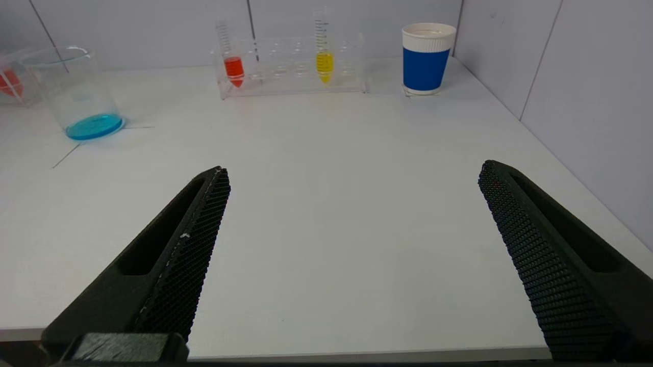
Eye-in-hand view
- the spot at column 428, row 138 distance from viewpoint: 416 millimetres
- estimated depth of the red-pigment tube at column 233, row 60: 523 millimetres
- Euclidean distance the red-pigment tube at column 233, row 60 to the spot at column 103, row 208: 302 millimetres
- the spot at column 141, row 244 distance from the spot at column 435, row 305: 205 millimetres
